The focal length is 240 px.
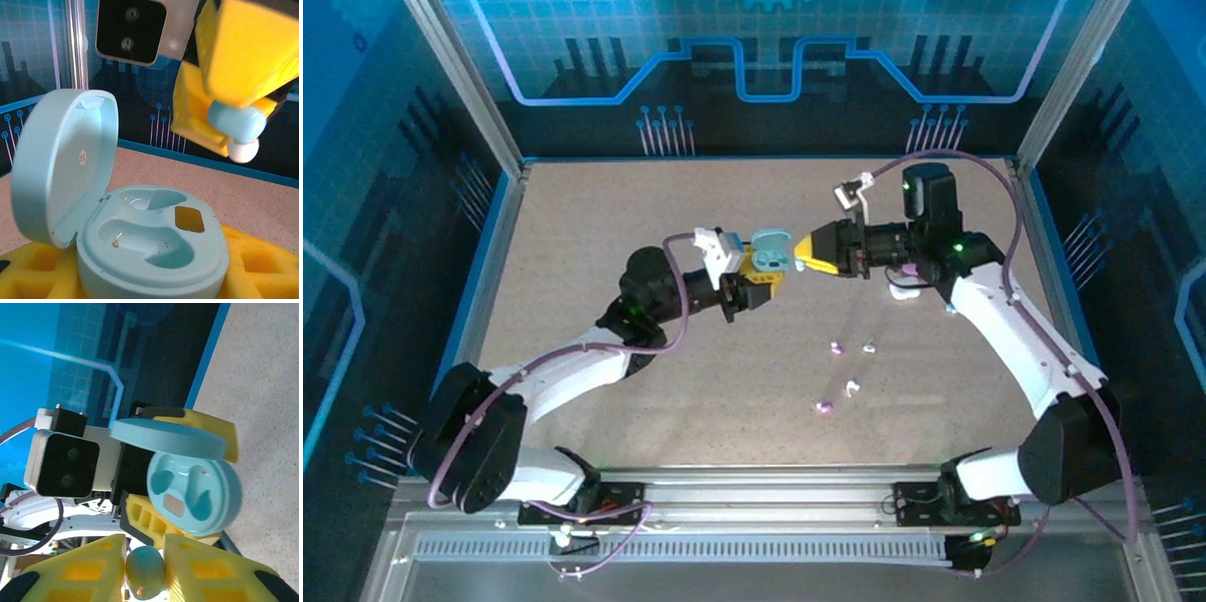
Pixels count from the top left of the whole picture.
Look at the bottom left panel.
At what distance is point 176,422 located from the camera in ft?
0.476

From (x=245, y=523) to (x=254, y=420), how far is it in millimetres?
199

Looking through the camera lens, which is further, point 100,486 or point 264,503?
point 264,503

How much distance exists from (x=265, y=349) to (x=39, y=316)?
53.6 centimetres

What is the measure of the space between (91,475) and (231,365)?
1.720 feet

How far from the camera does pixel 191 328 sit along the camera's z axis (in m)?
0.703

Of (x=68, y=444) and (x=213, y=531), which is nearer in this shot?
(x=213, y=531)

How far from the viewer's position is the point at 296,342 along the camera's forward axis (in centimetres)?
42.0

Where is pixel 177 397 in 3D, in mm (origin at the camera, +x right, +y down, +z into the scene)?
(88, -176, 783)

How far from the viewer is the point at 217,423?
13.9 cm

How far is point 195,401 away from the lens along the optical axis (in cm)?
71.5

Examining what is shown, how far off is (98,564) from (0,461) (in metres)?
0.797

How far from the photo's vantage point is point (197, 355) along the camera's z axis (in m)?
0.740

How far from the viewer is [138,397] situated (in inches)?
29.64

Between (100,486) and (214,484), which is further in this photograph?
(100,486)

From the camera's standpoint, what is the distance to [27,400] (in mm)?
676

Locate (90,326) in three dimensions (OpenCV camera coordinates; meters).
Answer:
(-0.156, -0.332, 0.639)
